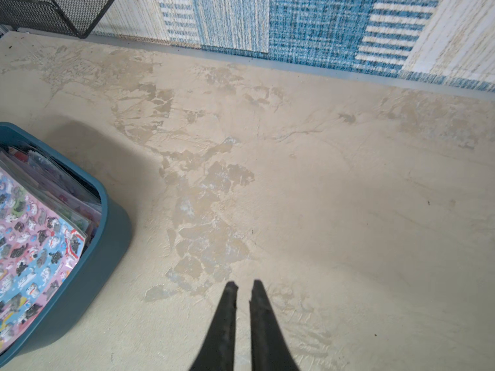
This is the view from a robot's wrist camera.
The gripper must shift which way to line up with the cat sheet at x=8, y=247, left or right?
Left.
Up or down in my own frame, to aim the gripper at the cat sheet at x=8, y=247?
You'd move down.
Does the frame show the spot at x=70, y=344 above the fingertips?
No.
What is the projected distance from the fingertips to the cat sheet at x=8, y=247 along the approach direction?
10 cm or so.
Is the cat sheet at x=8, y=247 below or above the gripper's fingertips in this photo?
The cat sheet at x=8, y=247 appears above the gripper's fingertips in the photo.
